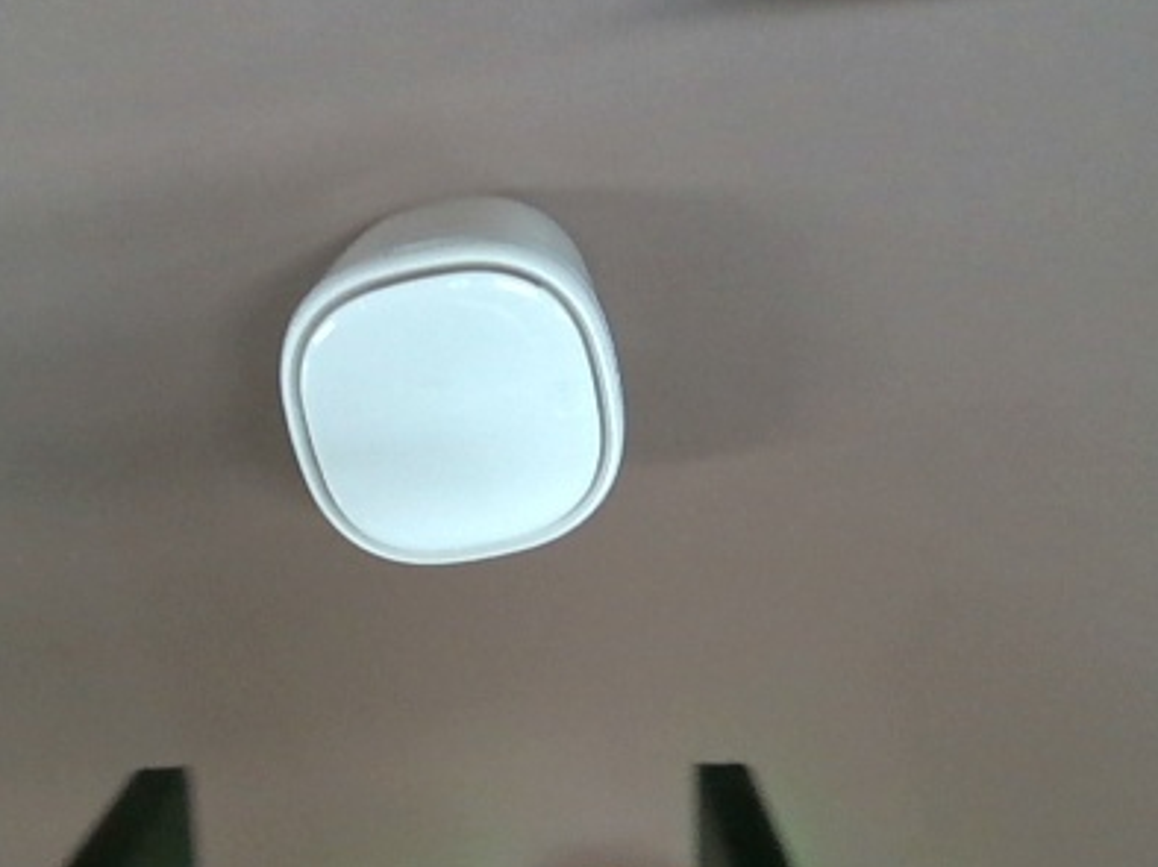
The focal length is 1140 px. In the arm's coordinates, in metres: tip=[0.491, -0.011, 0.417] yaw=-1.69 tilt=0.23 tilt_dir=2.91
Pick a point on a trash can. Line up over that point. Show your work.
Trash can: pixel (454, 380)
Where the gripper would land: (521, 245)
Error right in the picture ≈ -0.027 m
Error up in the picture ≈ -0.050 m
Picture right, in the arm's axes = (cos(yaw), sin(yaw)) = (cos(-1.69), sin(-1.69)) = (-0.119, -0.993)
Picture up, in the arm's axes = (-sin(yaw), cos(yaw)) = (0.993, -0.119)
Move = error right × picture right + error up × picture up = -0.027 × (-0.119, -0.993) + (-0.050) × (0.993, -0.119) = (-0.046, 0.033) m
Target = tip + move = (0.491, -0.011) + (-0.046, 0.033) = (0.445, 0.022) m
Length of the move = √((-0.046)² + 0.033²) = 0.057 m
Already lined up (within 0.02 m)? 0.057 ≥ 0.02, so no
